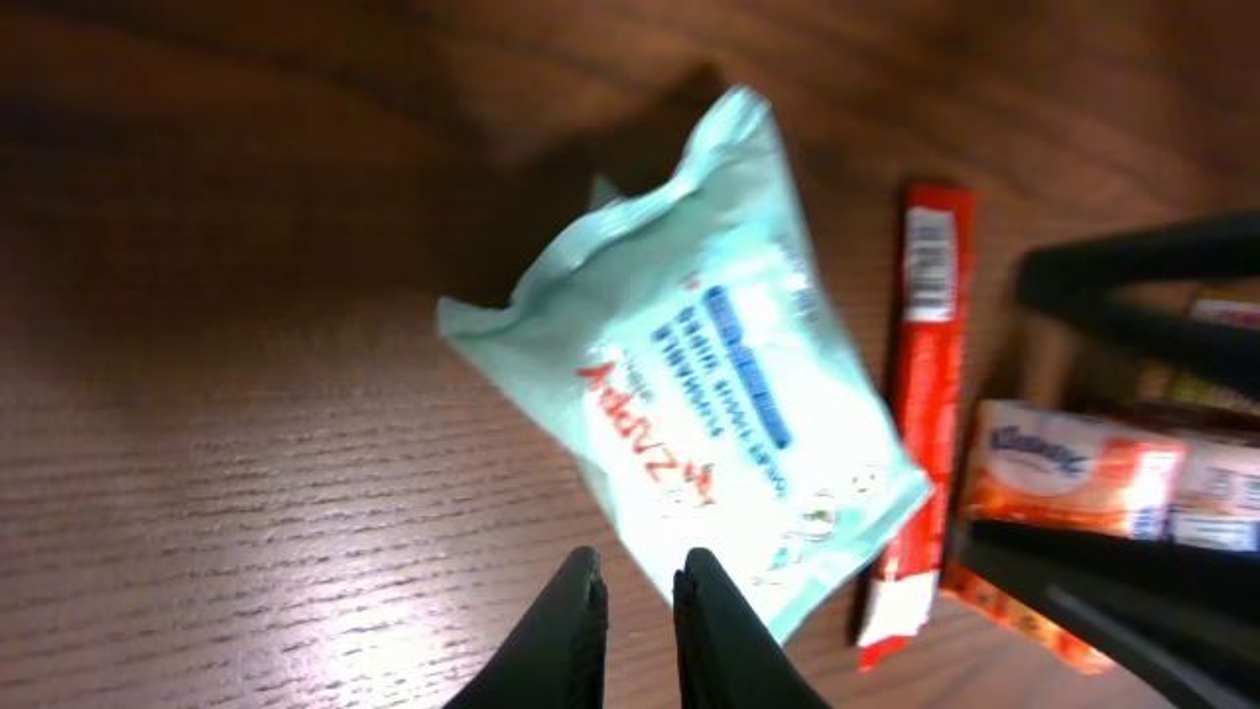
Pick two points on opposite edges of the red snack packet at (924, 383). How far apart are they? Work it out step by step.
Actual span ≈ 15.4 cm
Endpoints: (895, 650), (946, 188)
Span in the image = √((946 − 895)² + (650 − 188)²) = 465 px
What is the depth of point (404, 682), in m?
0.143
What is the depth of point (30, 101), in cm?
9.8
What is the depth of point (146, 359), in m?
0.110
